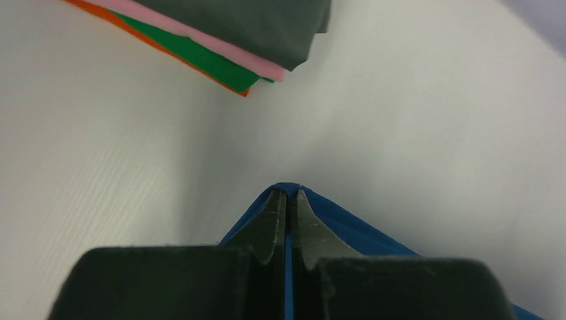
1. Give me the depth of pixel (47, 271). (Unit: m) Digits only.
0.259
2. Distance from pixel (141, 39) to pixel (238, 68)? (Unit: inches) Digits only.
3.9
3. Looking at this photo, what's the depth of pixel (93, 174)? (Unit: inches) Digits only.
10.6
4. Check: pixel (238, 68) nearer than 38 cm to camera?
Yep.
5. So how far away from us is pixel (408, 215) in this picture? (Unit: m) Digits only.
0.366
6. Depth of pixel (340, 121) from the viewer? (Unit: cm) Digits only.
33.8
